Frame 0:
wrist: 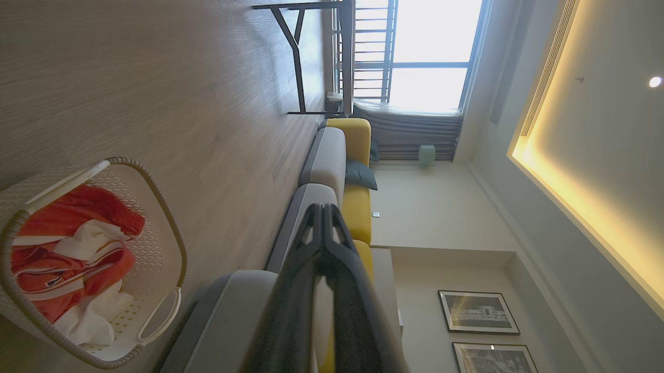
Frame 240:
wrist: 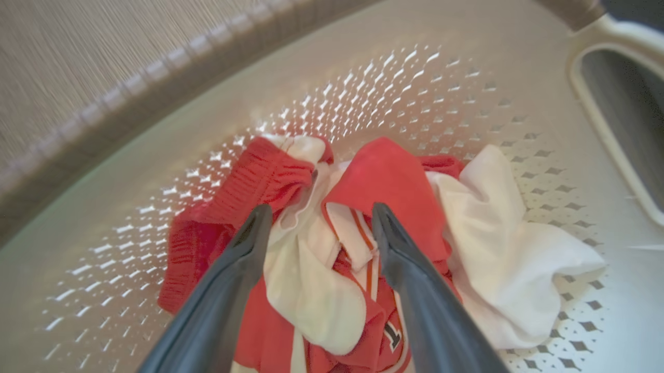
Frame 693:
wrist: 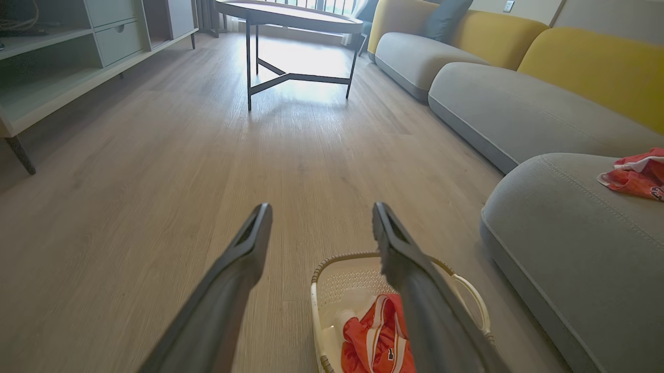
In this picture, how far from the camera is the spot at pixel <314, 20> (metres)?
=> 1.17 m
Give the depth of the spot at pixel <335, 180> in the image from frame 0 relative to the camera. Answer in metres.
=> 2.15 m
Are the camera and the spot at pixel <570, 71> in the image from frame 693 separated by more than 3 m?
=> No
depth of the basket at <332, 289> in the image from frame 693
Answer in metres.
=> 0.53 m
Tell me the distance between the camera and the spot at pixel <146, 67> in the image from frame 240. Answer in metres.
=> 0.22 m
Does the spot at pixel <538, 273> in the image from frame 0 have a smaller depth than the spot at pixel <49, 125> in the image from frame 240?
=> No
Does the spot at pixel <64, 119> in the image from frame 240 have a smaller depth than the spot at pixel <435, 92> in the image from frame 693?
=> Yes
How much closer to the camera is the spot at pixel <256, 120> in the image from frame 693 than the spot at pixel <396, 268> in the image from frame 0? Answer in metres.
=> 1.59 m
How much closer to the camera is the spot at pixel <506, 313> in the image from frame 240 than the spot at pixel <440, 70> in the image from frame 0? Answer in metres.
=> 3.66 m
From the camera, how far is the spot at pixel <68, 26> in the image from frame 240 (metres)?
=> 0.22 m
